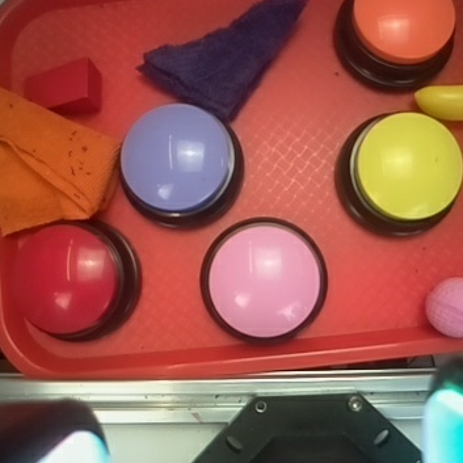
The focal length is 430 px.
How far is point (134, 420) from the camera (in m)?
0.290
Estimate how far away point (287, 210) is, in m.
0.308
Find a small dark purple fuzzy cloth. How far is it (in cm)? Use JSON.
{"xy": [224, 58], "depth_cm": 29.9}
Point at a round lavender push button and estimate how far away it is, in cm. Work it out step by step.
Location: (177, 160)
Opposite edges: (120, 160), (235, 160)
Apparent span = 235 - 120 = 115 px
True span ≈ 7.6 cm
Distance from the camera = focal length × true span / apparent span = 430 × 7.6 / 115 = 28.4 cm
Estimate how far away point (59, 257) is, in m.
0.271
